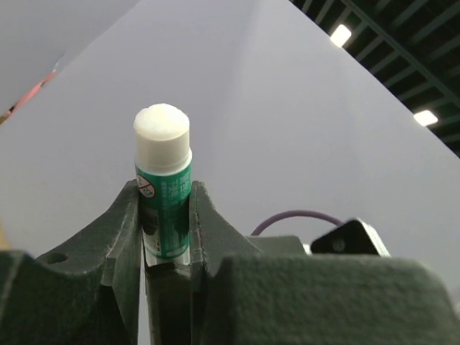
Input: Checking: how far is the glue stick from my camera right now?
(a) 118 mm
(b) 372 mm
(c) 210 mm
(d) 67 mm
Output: a
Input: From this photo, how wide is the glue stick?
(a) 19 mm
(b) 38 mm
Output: a
